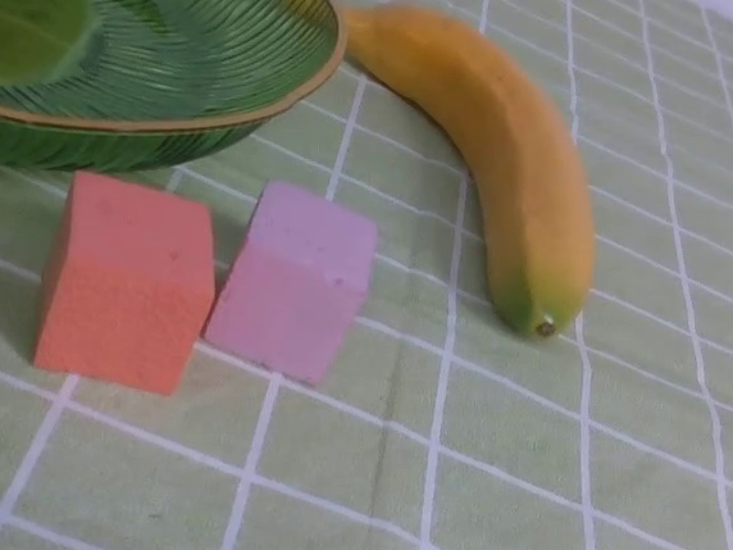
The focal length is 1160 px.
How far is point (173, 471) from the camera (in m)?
0.274
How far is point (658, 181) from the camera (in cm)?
50.8
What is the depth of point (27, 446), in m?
0.263
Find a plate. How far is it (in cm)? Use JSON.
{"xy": [119, 42], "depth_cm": 40.5}
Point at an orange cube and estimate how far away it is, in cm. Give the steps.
Position in the image: (131, 260)
Edge pixels: (104, 379), (154, 188)
Span in pixels = sqrt((154 - 104)**2 + (379 - 188)**2) = 197 px
Physical span ~ 4.9 cm
Depth = focal length * physical span / span in pixels = 1160 * 4.9 / 197 = 28.9 cm
